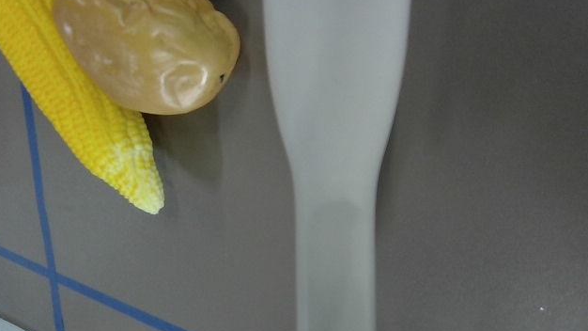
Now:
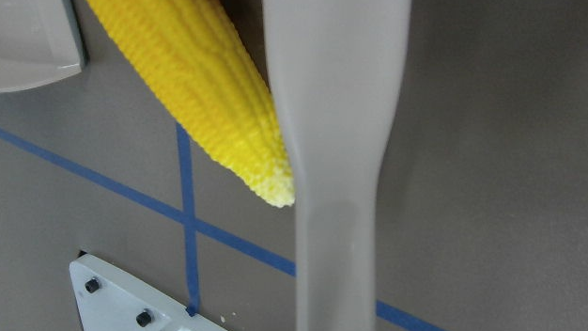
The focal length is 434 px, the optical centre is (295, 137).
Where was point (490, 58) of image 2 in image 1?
[196, 155]
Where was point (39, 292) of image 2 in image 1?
out of view
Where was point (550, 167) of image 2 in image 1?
[237, 221]
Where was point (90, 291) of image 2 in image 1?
out of view
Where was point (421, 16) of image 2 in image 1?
[160, 129]
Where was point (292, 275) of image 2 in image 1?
[121, 311]
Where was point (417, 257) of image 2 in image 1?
[187, 287]
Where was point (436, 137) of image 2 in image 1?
[181, 204]
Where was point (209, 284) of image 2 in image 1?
[70, 326]
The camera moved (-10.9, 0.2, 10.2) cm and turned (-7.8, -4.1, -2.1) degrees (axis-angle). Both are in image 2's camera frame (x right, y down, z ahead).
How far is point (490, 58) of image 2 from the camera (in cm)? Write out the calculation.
In image 1: (196, 155)
Lens distortion: small
Without the rotation = (196, 155) rotated by (7.8, 4.1, 2.1) degrees = (228, 93)
Parallax in x = 228 - 490 = -262 px
Pixels from centre = 228 - 295 = -67 px
Depth = (focal length × move right - pixels from centre × move ahead) / parallax = (434 × (-10.9) - (-67) × 10.2) / (-262) = (-4730.6 - (-683.4)) / (-262) = -4047.2 / (-262) = 15.4 cm
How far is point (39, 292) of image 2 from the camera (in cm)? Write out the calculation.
In image 1: out of view, so can't triangulate
Estimated depth ≈ 46.5 cm
